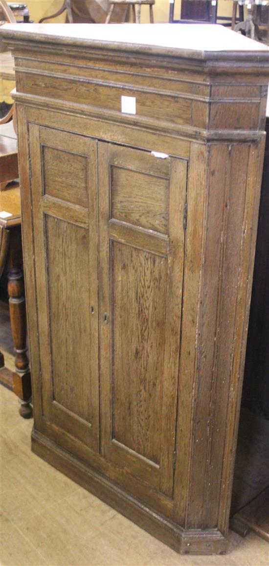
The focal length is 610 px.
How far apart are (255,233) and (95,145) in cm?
51

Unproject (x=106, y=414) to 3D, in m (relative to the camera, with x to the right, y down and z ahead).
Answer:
(-0.09, 0.43, 2.02)

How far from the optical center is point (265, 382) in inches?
96.3

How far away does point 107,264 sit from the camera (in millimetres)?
1812

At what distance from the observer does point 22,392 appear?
2543mm

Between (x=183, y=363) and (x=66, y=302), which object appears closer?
(x=183, y=363)

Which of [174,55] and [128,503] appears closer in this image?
[174,55]

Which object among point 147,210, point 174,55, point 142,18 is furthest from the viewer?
point 142,18

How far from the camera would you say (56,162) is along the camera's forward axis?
1.85 m

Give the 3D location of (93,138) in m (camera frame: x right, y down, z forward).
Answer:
(-0.12, -0.40, 1.70)

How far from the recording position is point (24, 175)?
1.96 metres

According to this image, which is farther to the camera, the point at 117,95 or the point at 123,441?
the point at 123,441

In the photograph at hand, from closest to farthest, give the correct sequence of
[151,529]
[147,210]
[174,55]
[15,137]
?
[174,55]
[147,210]
[151,529]
[15,137]

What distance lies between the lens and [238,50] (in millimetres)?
1328

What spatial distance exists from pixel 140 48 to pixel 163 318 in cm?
71

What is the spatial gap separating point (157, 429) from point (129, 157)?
821mm

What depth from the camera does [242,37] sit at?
5.37 ft

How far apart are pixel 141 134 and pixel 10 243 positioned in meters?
0.91

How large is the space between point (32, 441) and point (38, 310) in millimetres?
578

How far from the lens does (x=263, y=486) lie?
84.6 inches

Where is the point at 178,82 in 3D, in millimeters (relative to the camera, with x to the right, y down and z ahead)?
(102, -467, 1424)

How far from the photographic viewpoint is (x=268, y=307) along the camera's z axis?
2.32 m

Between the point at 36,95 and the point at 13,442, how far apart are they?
1.37 metres
